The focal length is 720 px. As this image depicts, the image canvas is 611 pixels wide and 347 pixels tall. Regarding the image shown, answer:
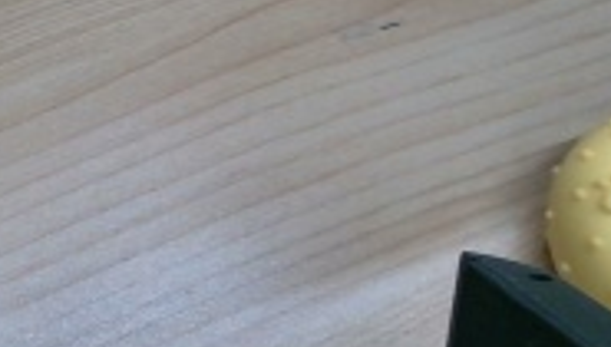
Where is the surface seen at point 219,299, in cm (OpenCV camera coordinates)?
(-1.7, 2.5, 14.2)

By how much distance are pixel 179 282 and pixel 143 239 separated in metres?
0.012

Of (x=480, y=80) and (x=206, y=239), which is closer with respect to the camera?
(x=206, y=239)

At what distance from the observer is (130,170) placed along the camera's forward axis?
0.156 meters

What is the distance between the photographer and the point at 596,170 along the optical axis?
15.5 cm

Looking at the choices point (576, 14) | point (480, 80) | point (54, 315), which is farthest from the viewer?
point (576, 14)

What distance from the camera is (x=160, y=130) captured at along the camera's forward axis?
0.164 meters

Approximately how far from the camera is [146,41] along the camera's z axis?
0.180 metres

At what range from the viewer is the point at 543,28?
8.21 inches

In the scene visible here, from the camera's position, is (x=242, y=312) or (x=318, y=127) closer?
(x=242, y=312)

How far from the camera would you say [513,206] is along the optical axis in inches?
6.73

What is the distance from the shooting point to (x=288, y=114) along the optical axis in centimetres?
17.4

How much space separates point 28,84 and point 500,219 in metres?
0.111

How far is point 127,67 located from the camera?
6.81 inches

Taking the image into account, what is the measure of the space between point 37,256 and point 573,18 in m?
0.153

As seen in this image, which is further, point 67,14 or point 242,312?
point 67,14

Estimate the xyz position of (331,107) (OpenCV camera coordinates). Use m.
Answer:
(0.005, -0.015, 0.178)

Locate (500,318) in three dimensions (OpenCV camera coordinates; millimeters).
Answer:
(23, 18, 93)

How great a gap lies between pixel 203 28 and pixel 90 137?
4.5 centimetres

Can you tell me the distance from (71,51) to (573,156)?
11.4cm

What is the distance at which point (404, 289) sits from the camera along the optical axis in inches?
6.00

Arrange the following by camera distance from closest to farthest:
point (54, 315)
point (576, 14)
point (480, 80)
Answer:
point (54, 315) → point (480, 80) → point (576, 14)
